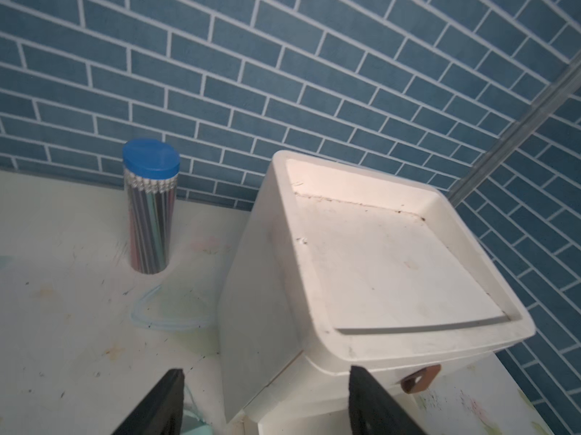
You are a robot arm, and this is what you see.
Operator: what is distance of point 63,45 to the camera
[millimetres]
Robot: In camera coordinates, point 63,45 has a depth of 362 mm.
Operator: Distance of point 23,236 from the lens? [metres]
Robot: Point 23,236 appears at a camera distance of 0.350 m.
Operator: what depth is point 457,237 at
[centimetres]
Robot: Point 457,237 lies at roughly 33.7 cm from the camera.
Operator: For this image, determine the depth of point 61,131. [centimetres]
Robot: The depth of point 61,131 is 42.9 cm.
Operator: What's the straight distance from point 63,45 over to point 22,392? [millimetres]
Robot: A string stretched from point 63,45 to point 22,392 would measure 460 mm.
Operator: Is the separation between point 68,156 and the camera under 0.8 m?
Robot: yes
